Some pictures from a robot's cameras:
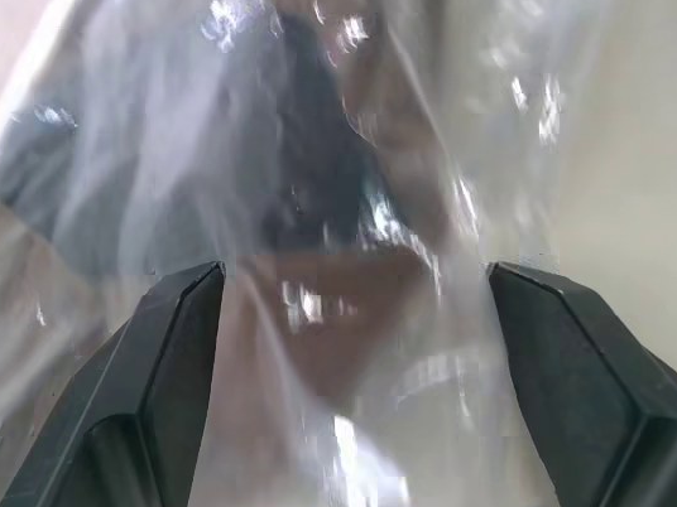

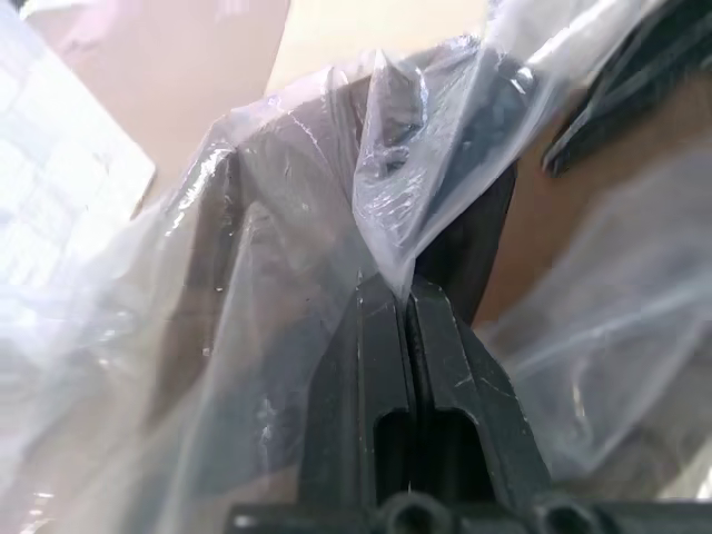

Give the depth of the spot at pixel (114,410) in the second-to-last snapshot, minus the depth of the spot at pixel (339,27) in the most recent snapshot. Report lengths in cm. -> -30 cm
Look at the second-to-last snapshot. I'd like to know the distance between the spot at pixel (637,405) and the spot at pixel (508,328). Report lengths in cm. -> 3 cm
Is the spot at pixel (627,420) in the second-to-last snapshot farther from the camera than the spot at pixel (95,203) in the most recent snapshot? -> no
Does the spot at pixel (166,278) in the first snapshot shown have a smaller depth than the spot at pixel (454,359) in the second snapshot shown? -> no
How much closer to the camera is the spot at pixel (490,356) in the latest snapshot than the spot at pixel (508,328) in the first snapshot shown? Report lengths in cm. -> 2 cm
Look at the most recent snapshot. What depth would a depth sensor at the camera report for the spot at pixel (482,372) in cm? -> 7 cm
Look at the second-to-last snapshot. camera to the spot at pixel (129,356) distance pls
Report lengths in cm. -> 7 cm
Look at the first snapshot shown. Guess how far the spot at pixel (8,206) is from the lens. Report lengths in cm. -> 15 cm
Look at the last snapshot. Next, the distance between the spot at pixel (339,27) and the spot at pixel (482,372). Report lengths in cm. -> 36 cm
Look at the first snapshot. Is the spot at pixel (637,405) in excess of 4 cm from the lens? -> yes
